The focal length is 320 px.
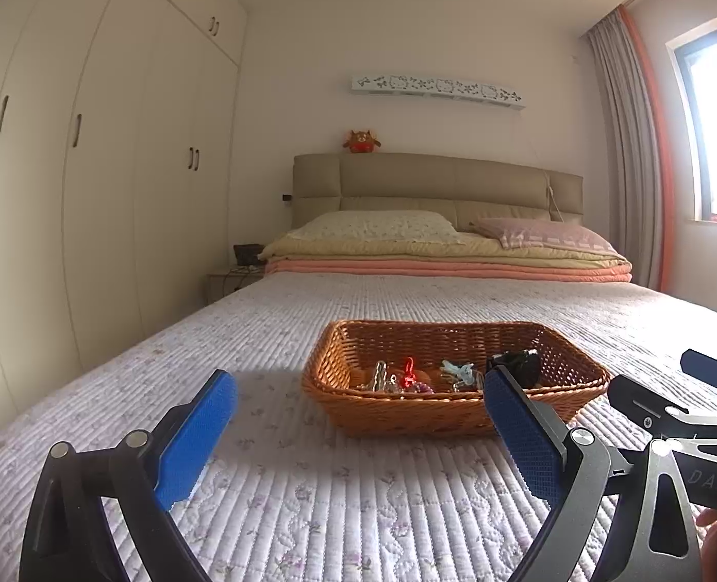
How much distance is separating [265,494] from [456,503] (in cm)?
13.6

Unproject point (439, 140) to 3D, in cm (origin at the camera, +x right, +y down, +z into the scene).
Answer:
(51.1, -94.7, 180.4)

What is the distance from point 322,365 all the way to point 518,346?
26.2 centimetres

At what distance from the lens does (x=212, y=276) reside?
1.721 meters

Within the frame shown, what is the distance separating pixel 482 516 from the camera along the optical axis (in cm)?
16.4

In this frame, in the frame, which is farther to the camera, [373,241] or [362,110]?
[362,110]

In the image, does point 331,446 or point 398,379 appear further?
point 398,379

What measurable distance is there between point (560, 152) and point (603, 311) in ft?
5.402

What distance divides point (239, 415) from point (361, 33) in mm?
2383

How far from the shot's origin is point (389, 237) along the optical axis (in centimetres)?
125.6

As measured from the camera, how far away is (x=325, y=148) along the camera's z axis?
6.123 ft

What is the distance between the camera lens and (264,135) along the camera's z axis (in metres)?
1.870

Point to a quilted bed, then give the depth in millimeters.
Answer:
(361, 484), 206 millimeters

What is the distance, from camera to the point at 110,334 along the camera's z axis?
0.974 m

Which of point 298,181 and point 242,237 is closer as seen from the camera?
point 298,181

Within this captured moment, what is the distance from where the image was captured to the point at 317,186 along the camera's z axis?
5.802ft

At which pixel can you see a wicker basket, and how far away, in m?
[412, 415], 0.233 m

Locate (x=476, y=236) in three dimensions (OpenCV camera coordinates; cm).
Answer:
(51.0, -23.7, 130.1)

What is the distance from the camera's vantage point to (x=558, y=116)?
1684mm
